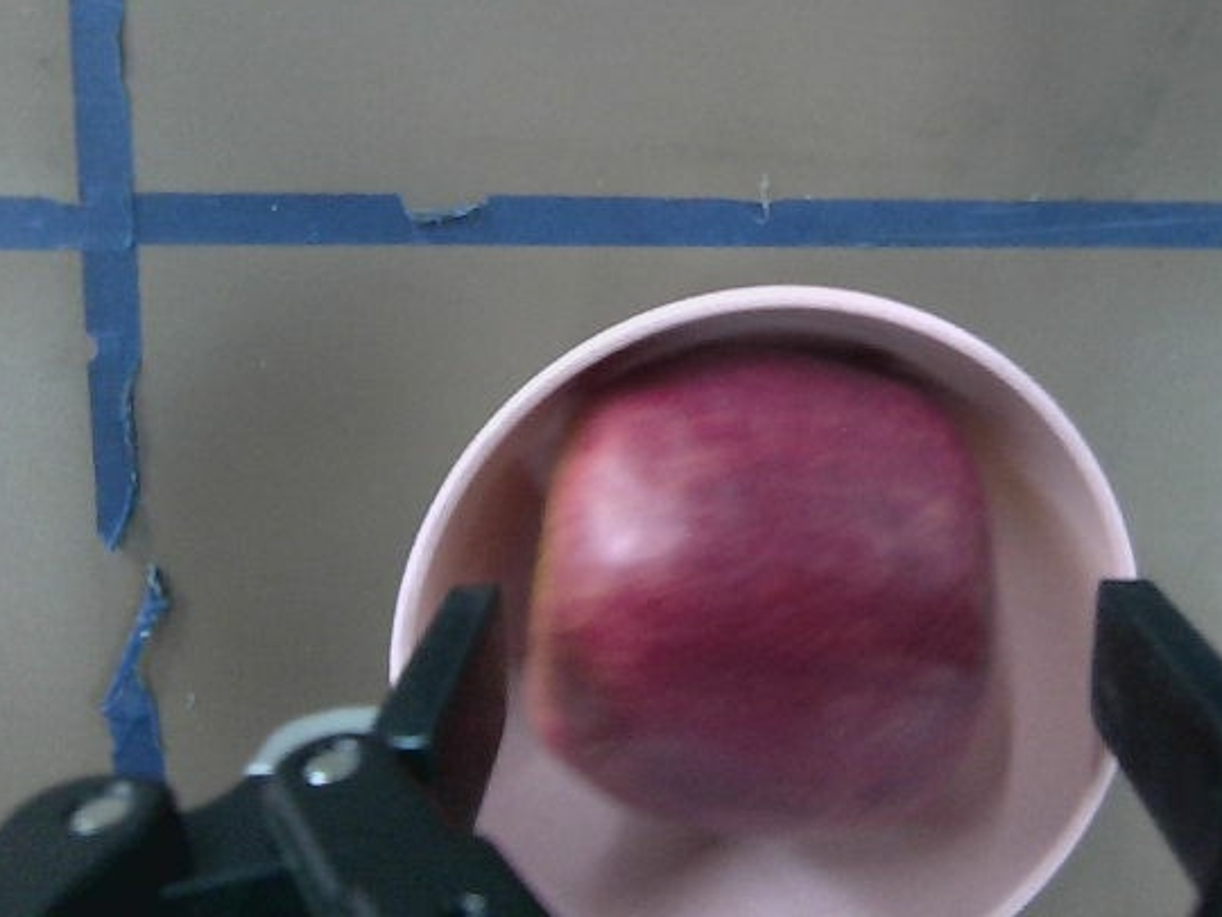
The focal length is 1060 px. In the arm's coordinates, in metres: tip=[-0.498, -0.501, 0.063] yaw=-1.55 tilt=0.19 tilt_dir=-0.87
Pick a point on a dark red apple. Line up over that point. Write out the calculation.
Dark red apple: at (756, 580)
Spot straight below the gripper: (796, 626)
Gap right in the image ≈ -0.007 m
Gap up in the image ≈ 0.009 m
Image right, in the arm's axes = (cos(yaw), sin(yaw)) = (cos(-1.55), sin(-1.55)) = (0.021, -1.000)
Image up, in the arm's axes = (-sin(yaw), cos(yaw)) = (1.000, 0.021)
Move = gap right × image right + gap up × image up = -0.007 × (0.021, -1.000) + 0.009 × (1.000, 0.021) = (0.009, 0.007) m
Goal = tip + move = (-0.498, -0.501) + (0.009, 0.007) = (-0.489, -0.494) m
Length of the move = √(0.009² + 0.007²) = 0.011 m
Lined up before the move (within 0.02 m)? 0.011 < 0.02, so yes
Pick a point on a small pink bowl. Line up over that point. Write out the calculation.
Small pink bowl: at (455, 533)
Spot straight below the gripper: (796, 626)
Gap right in the image ≈ -0.051 m
Gap up in the image ≈ 0.014 m
Image right, in the arm's axes = (cos(yaw), sin(yaw)) = (cos(-1.55), sin(-1.55)) = (0.021, -1.000)
Image up, in the arm's axes = (-sin(yaw), cos(yaw)) = (1.000, 0.021)
Move = gap right × image right + gap up × image up = -0.051 × (0.021, -1.000) + 0.014 × (1.000, 0.021) = (0.013, 0.051) m
Goal = tip + move = (-0.498, -0.501) + (0.013, 0.051) = (-0.485, -0.450) m
Length of the move = √(0.013² + 0.051²) = 0.053 m
Lined up before the move (within 0.02 m)? 0.053 ≥ 0.02, so no
